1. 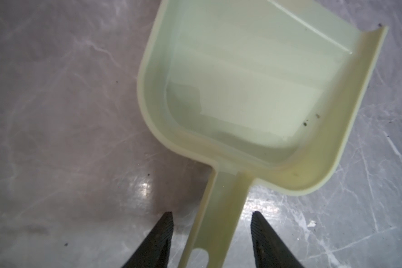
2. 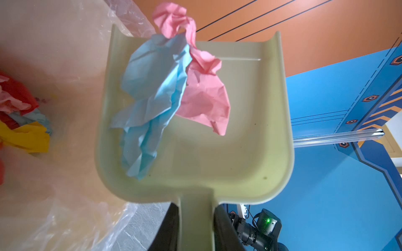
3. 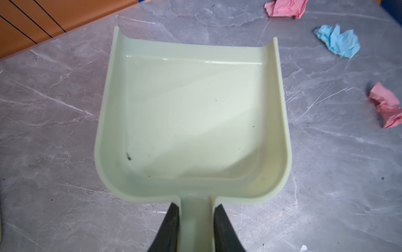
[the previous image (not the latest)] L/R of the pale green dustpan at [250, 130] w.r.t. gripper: Right.
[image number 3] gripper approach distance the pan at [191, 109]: 0.049 meters.
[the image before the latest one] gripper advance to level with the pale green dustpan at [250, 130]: 0.028 meters.
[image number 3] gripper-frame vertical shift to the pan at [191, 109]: 0.044 meters up.
